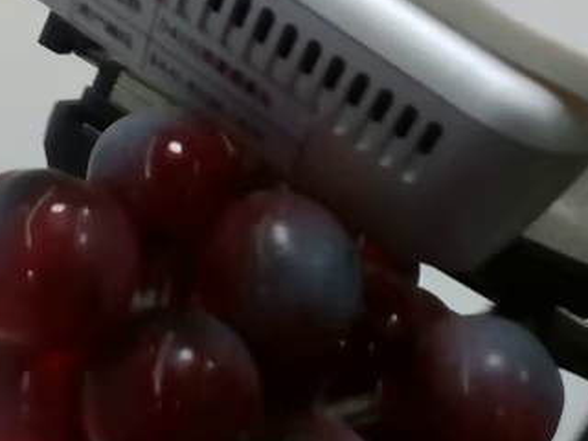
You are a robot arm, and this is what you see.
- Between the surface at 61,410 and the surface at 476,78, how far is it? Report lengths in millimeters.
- 54 mm
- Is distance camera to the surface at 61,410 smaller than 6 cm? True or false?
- false
